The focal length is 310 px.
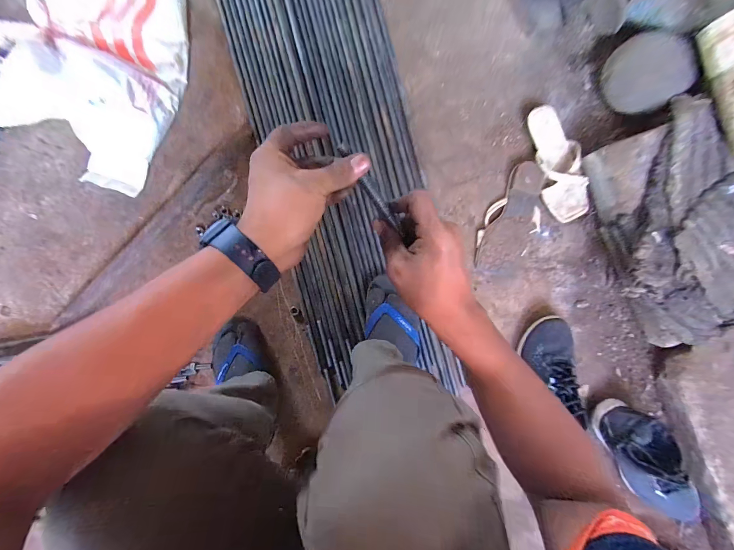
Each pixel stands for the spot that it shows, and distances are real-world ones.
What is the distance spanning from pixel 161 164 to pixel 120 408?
62.8 cm

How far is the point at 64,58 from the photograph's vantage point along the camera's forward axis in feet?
1.847

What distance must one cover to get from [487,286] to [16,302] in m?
1.033

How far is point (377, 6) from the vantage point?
0.676 meters

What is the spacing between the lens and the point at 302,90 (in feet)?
2.173

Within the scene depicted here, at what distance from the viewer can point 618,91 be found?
0.660 m

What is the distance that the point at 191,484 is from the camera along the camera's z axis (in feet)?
0.872

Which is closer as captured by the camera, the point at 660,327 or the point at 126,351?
the point at 126,351

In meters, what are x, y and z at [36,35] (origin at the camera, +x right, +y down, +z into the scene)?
(-0.596, -0.433, 0.563)

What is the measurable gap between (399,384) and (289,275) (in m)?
0.467

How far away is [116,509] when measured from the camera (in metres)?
0.235

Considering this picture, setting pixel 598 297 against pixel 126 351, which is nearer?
pixel 126 351

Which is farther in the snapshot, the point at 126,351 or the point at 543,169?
the point at 543,169

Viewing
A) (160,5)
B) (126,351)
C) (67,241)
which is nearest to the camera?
(126,351)

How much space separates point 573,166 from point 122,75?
0.894m

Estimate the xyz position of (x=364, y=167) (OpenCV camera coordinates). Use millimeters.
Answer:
(-2, -91, 265)

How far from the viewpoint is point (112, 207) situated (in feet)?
2.157

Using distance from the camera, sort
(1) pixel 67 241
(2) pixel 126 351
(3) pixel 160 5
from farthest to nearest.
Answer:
(1) pixel 67 241
(3) pixel 160 5
(2) pixel 126 351

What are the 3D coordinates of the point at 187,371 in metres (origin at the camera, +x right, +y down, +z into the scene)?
(-0.358, 0.193, 0.622)

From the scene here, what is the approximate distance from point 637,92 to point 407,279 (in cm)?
75.2

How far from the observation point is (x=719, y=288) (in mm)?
596

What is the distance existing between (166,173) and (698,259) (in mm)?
1071

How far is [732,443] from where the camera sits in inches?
22.85
